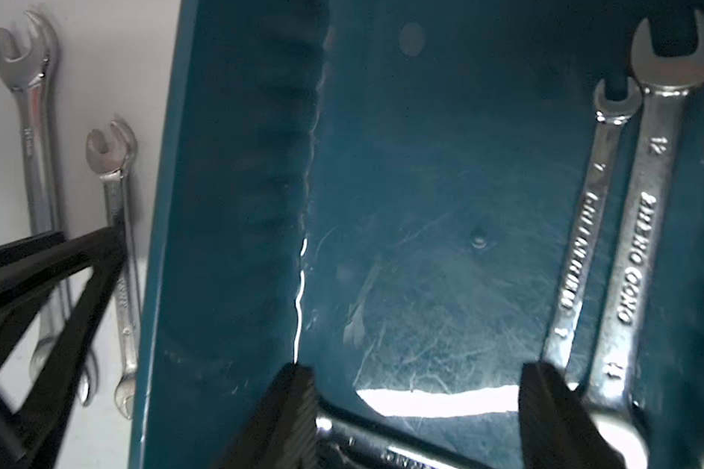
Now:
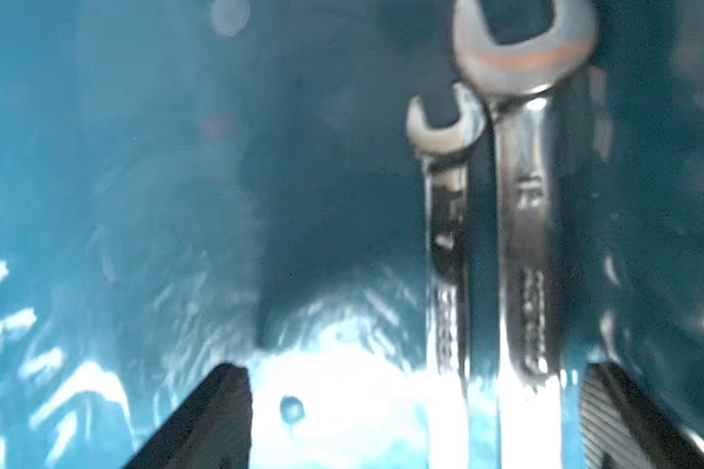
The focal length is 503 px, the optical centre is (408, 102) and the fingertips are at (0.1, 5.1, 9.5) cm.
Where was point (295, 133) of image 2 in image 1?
[529, 88]
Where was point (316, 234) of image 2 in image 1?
[524, 142]
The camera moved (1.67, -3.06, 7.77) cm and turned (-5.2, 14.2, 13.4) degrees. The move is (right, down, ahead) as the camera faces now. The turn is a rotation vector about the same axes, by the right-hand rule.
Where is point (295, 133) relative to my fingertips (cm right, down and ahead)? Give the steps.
Match in image 1: (529, 88)
Lens distortion: small
Corrected for the turn = (529, 88) rotated by (5.2, -14.2, -13.4) degrees = (392, 30)
Shift in y = 30 - 133 = -103 px
Pixels from centre = 30 - 102 = -72 px
Depth = (focal length * move down - pixels from centre * move ahead) / shift = (503 * (-3.06) - (-72) * 7.77) / (-103) = (-1539.18 - (-559.44)) / (-103) = -979.74 / (-103) = 9.5 cm
Right of the camera = (x - centre x) * depth / focal length = (295 - 408) * 9.5 / 503 = -2.1 cm
Down from the camera = (y - centre y) * depth / focal length = (133 - 102) * 9.5 / 503 = 0.6 cm
Offset = (right, down, depth) - fingertips = (-2.1, 0.6, 9.5) - (0.1, 5.1, 9.5) = (-2.2, -4.5, 0.0) cm
Would closing now pinch that exact spot? no
